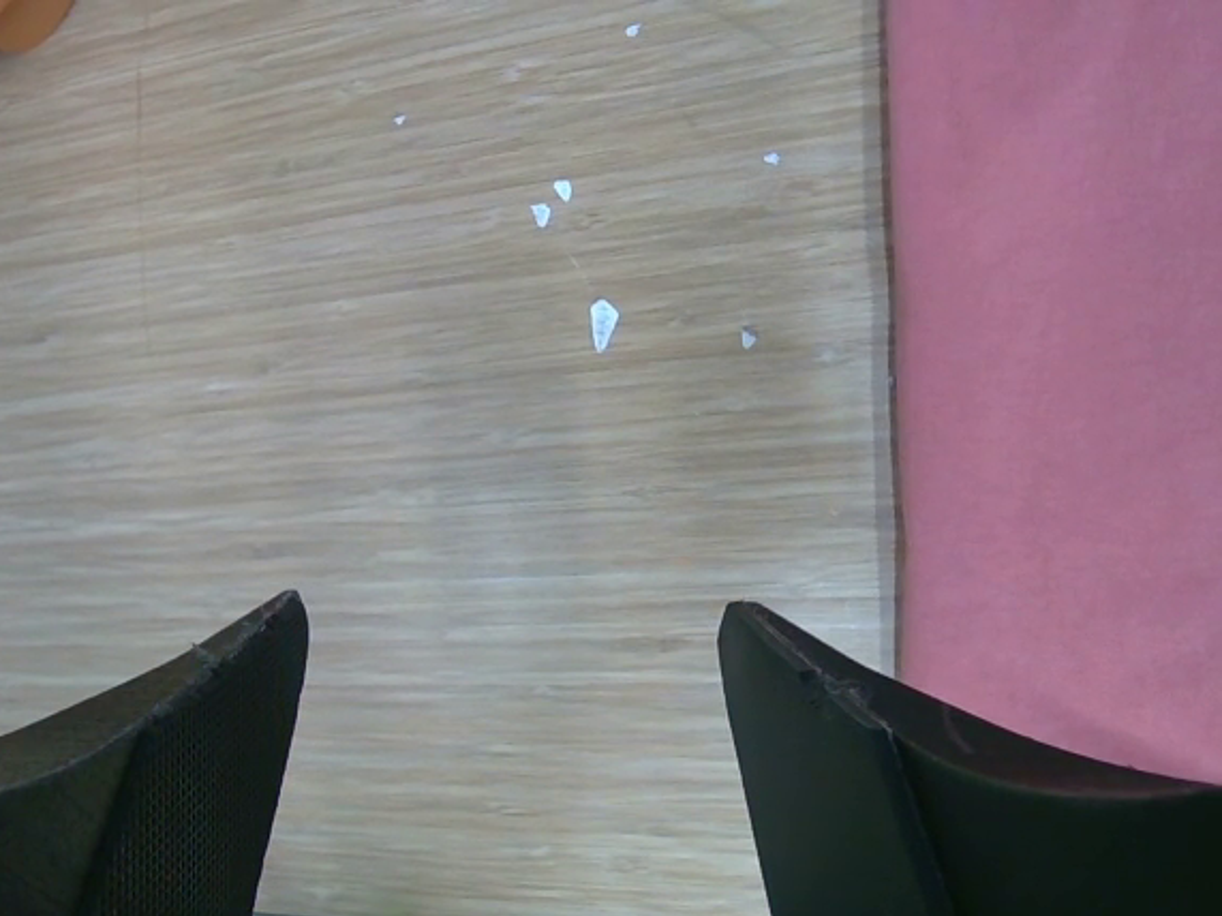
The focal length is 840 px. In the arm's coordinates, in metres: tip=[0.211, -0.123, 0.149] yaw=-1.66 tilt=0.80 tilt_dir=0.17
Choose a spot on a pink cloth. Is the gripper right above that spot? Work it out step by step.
Pink cloth: at (1058, 123)
Spot straight below the gripper: (628, 528)
Gap right in the image ≈ 0.120 m
Gap up in the image ≈ 0.119 m
Image right, in the arm's axes = (cos(yaw), sin(yaw)) = (cos(-1.66), sin(-1.66)) = (-0.089, -0.996)
Image up, in the arm's axes = (-sin(yaw), cos(yaw)) = (0.996, -0.089)
Move = gap right × image right + gap up × image up = 0.120 × (-0.089, -0.996) + 0.119 × (0.996, -0.089) = (0.108, -0.130) m
New position = tip + move = (0.211, -0.123) + (0.108, -0.130) = (0.319, -0.253) m
Distance to move = √(0.108² + (-0.130)²) = 0.169 m
Lined up (within 0.02 m)? 0.169 ≥ 0.02, so no
